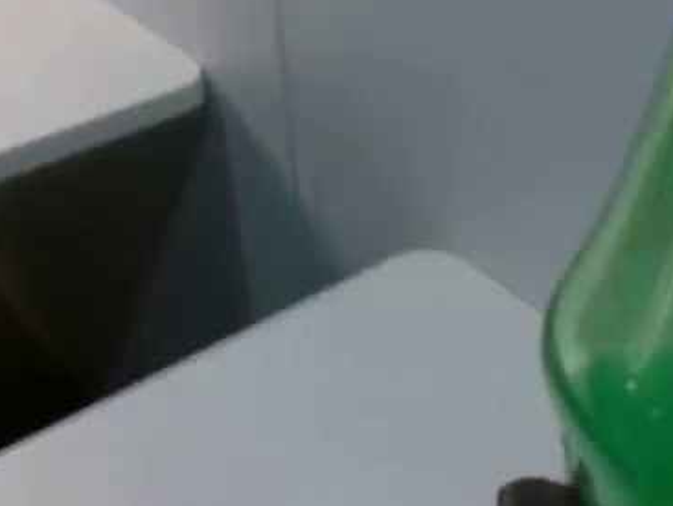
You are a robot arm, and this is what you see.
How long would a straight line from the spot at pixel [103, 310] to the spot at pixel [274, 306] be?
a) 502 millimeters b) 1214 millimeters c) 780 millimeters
a)
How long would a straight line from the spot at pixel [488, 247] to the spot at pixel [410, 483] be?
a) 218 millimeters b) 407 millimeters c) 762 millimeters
a)
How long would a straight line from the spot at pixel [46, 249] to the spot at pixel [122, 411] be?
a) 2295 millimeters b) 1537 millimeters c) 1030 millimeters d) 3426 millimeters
c)
